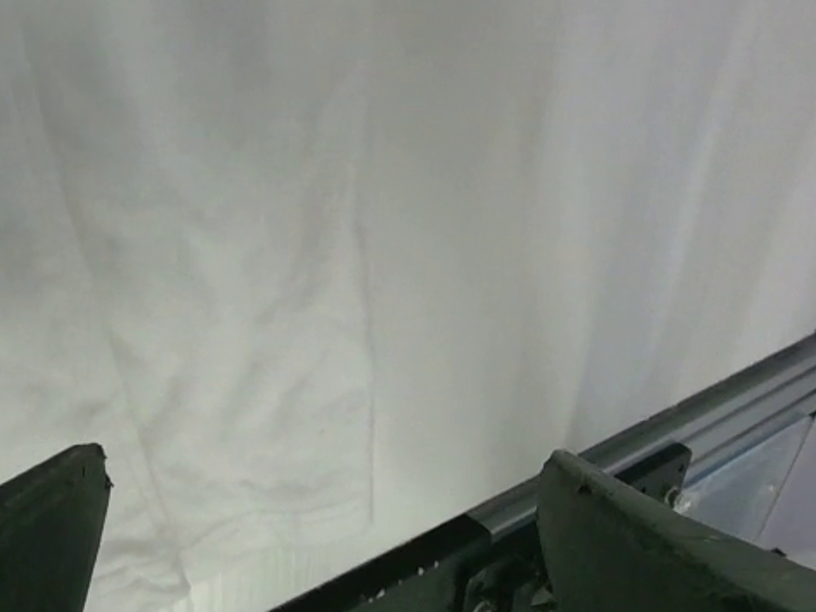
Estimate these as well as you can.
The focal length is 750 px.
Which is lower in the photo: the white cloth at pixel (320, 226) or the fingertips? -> The fingertips
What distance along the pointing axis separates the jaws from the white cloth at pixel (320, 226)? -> About 107 mm
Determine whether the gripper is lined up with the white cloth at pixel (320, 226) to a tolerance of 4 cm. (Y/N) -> Y
